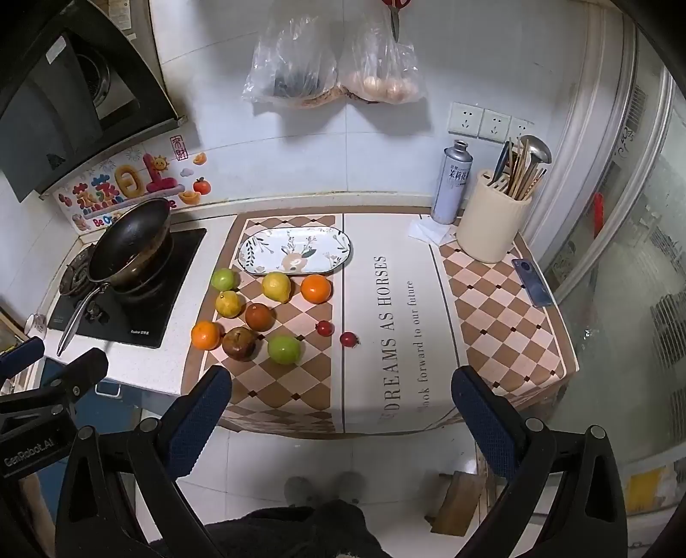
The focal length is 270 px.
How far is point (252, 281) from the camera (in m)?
0.59
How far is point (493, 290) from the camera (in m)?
0.56
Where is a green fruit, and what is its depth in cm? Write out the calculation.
Position in the image: (284, 349)
Opposite edges: (267, 350), (300, 350)
Span in the image = 300 − 267 = 33 px
Physical span ≈ 6.0 cm
Depth = focal length × physical span / span in the image = 270 × 6.0 / 33 = 49.1 cm
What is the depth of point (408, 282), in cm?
57.6
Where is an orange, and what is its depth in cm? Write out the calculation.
Position in the image: (315, 287)
Opposite edges: (300, 289), (331, 289)
Span in the image = 331 − 300 = 31 px
Physical span ≈ 6.3 cm
Depth = focal length × physical span / span in the image = 270 × 6.3 / 31 = 54.9 cm
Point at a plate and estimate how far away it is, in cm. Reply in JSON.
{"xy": [294, 250], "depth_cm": 63.4}
